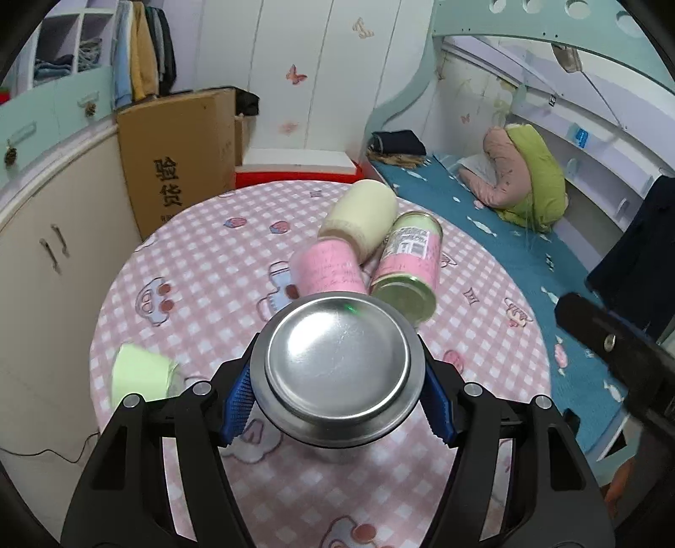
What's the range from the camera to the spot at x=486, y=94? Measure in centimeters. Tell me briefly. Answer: It's roughly 133.4 cm from the lens.
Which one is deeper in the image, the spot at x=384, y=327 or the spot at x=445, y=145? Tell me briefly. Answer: My answer is the spot at x=445, y=145.
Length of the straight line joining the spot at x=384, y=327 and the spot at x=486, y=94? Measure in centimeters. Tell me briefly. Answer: Roughly 210.4 cm in a straight line.
